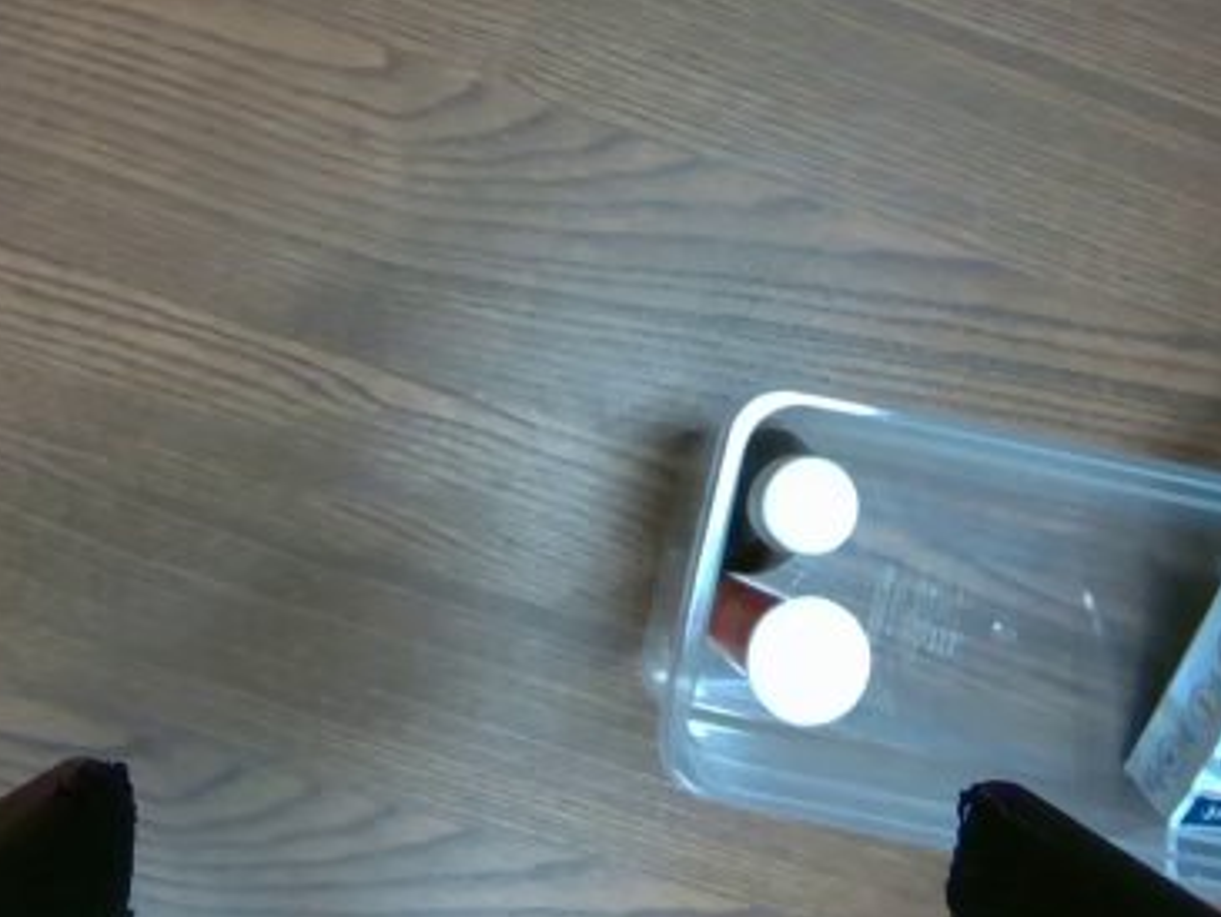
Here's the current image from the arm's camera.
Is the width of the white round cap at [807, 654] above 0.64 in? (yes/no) yes
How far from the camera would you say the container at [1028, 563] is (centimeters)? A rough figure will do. The container at [1028, 563] sits about 45 cm away.
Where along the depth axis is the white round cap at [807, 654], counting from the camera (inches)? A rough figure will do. It's about 12 in away.
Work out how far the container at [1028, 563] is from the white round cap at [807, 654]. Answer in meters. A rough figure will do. Estimated: 0.20 m.
